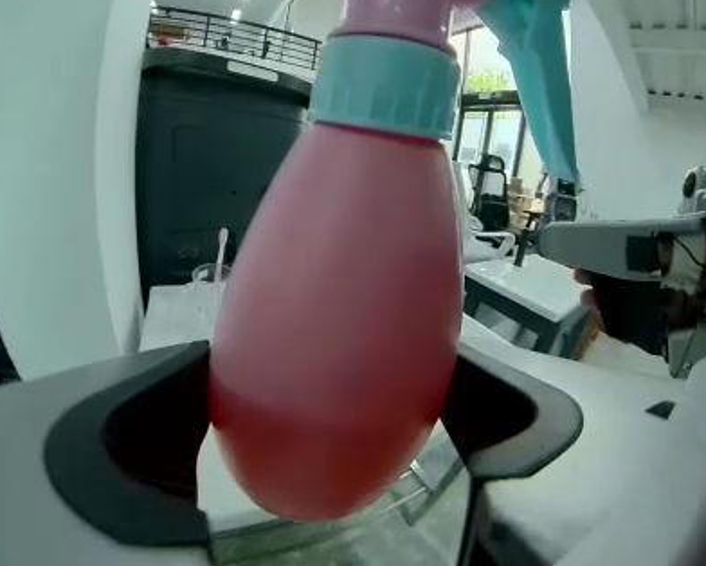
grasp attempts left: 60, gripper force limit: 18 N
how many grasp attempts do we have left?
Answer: There are 60 grasp attempts left.
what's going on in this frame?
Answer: A gripper is holding a pink and teal spray bottle up close, with white tables, a large dark cabinet and office chairs in a bright room behind it.
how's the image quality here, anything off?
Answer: It's well lit by daylight, but a bit soft with wide-angle distortion.
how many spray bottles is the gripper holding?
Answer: just one
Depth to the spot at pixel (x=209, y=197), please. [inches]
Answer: 23.4 in, roughly.
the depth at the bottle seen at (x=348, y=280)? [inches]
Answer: Approximately 2.7 in.
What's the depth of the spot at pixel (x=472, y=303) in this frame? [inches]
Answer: The camera is 44.9 in from the spot at pixel (x=472, y=303).
